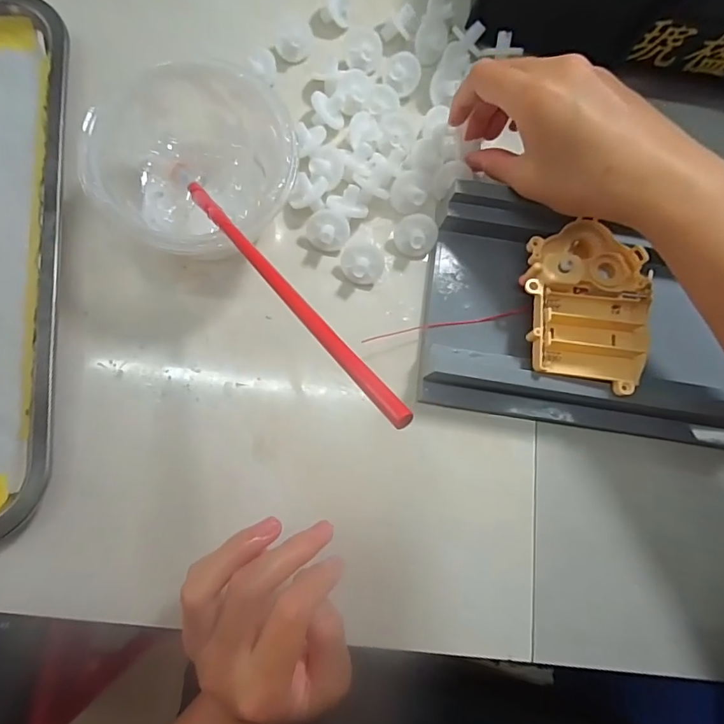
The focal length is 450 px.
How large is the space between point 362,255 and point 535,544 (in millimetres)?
210

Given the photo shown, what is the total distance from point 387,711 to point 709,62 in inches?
22.96

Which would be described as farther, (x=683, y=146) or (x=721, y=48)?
(x=721, y=48)

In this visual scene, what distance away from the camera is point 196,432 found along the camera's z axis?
265 millimetres

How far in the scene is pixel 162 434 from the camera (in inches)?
10.23

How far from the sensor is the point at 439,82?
0.318 meters

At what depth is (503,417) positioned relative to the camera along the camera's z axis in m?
0.299

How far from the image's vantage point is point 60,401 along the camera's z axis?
0.242 m

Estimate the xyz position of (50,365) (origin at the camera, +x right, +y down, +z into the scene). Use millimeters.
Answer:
(-179, 2, 242)

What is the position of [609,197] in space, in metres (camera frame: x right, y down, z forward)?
(0.124, -0.084, 0.237)

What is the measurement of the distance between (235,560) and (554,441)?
8.32 inches

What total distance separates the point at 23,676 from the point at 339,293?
54.3cm

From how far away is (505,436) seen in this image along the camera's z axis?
29.9 centimetres

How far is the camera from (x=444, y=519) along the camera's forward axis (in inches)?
11.43

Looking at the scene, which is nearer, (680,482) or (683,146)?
(683,146)

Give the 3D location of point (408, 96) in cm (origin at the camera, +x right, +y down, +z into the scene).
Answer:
(3.3, -19.6, 32.7)

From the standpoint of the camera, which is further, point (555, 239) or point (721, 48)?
point (721, 48)

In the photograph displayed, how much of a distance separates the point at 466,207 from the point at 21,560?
338 millimetres

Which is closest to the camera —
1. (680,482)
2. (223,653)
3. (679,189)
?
(223,653)

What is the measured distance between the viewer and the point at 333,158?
0.965 ft

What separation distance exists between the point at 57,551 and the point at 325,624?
0.160m

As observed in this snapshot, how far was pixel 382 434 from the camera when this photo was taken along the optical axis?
289 mm

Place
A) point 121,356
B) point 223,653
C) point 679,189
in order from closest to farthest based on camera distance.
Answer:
point 223,653 < point 679,189 < point 121,356
